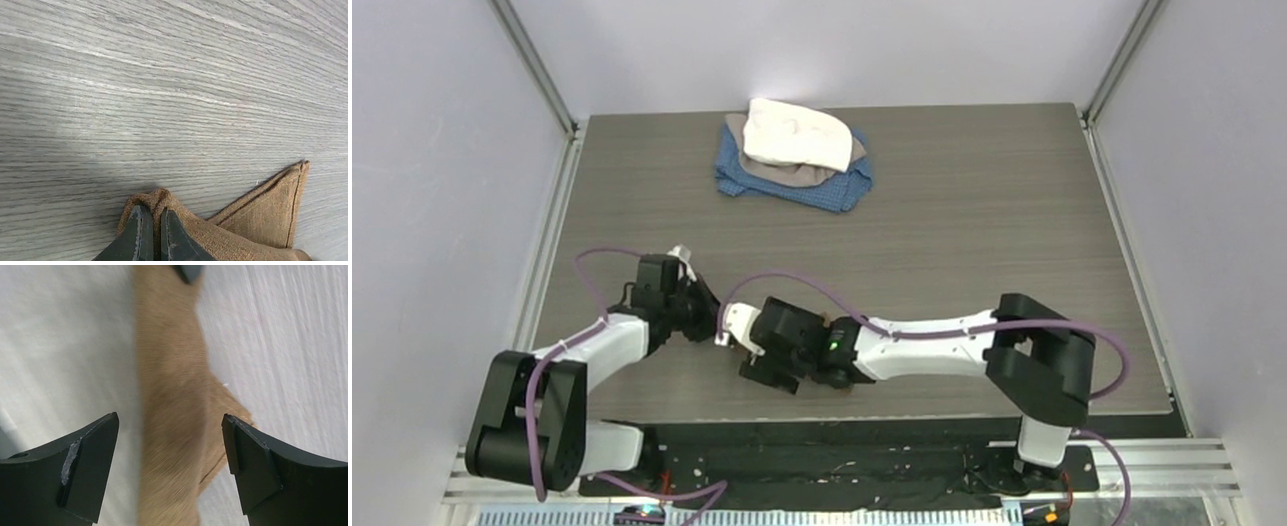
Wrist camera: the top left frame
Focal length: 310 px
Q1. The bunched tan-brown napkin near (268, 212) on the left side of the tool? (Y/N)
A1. N

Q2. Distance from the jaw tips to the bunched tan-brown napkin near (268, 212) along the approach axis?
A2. 50 millimeters

